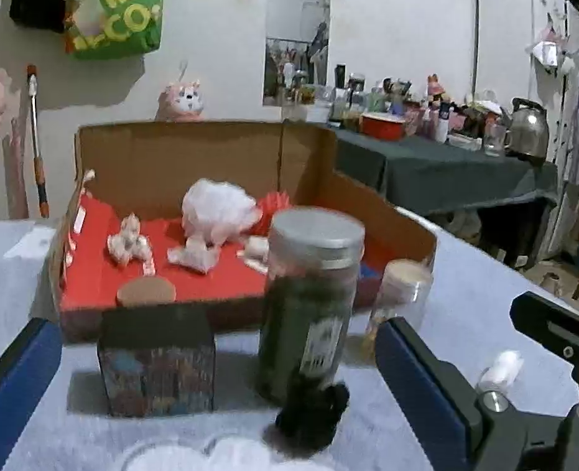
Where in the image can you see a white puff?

(219, 206)

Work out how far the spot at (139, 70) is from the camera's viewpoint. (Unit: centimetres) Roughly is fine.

Roughly 124cm.

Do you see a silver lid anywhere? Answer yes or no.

Yes.

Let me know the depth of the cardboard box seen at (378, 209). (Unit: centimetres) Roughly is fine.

Roughly 46cm.

